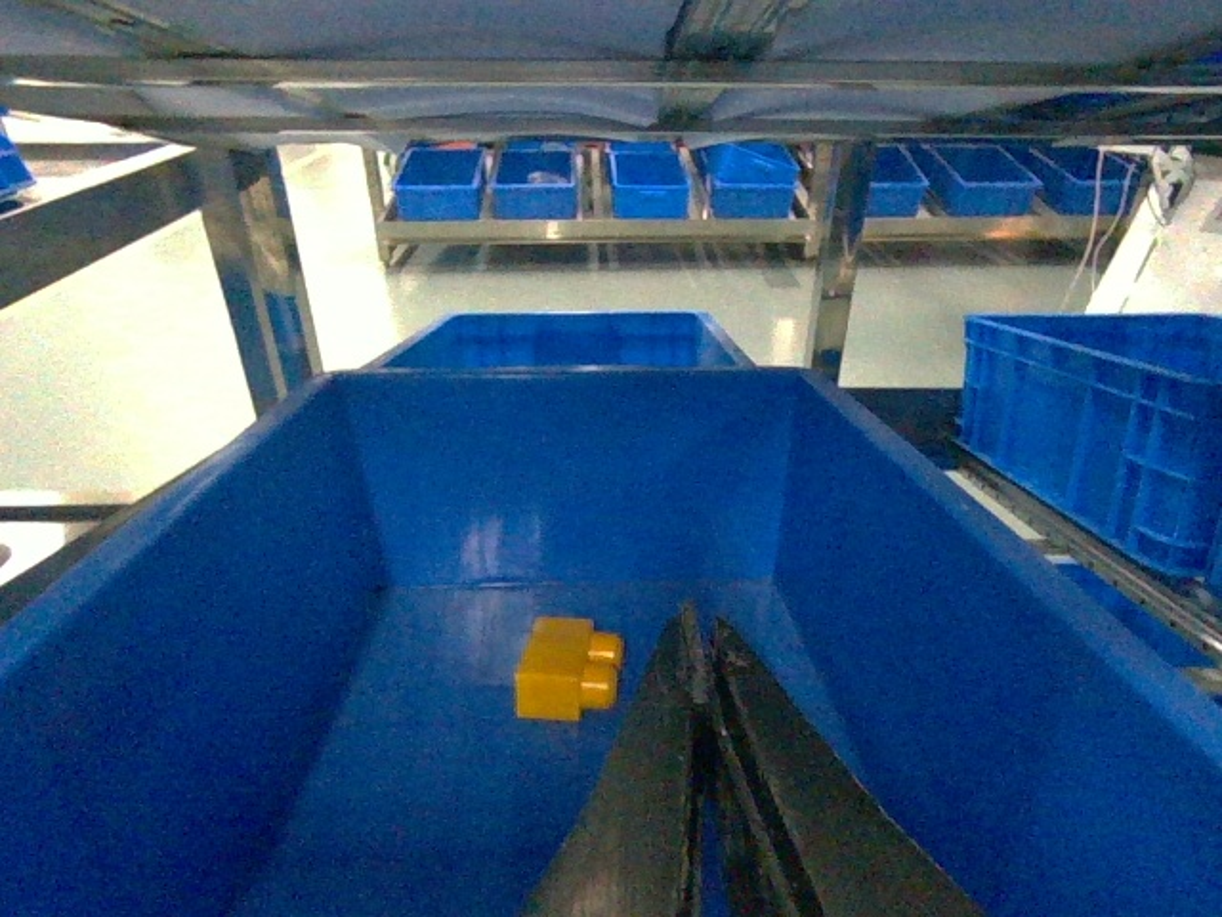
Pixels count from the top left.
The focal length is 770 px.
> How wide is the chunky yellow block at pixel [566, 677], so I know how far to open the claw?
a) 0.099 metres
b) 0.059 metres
b
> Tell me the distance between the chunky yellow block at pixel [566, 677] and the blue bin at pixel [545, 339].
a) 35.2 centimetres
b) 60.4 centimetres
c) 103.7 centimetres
b
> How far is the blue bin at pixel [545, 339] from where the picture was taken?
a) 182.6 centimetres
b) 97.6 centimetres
b
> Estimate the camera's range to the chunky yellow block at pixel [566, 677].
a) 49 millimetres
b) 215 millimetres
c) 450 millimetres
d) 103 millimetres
c
